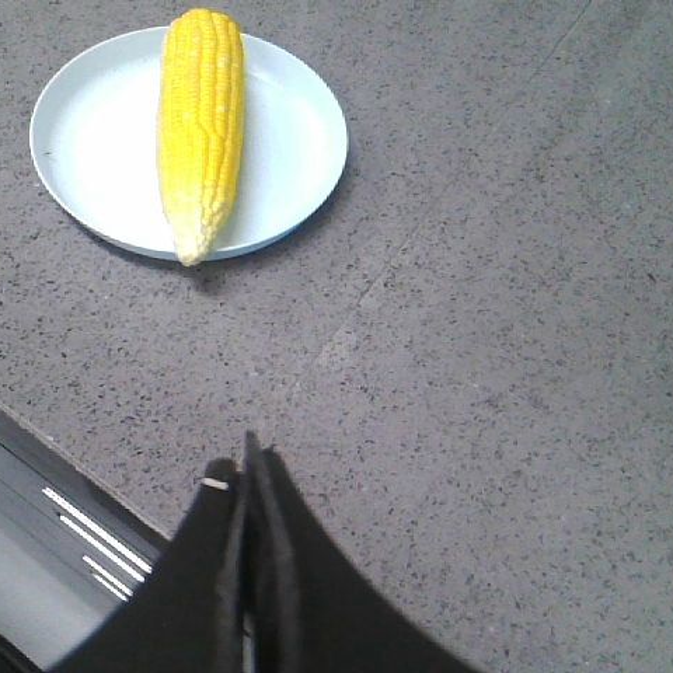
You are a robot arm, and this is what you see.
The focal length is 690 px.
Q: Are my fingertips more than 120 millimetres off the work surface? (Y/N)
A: Y
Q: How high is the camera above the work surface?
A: ~307 millimetres
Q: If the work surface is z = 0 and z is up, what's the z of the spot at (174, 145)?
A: ~49 millimetres
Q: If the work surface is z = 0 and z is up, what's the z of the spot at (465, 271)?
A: ~0 millimetres
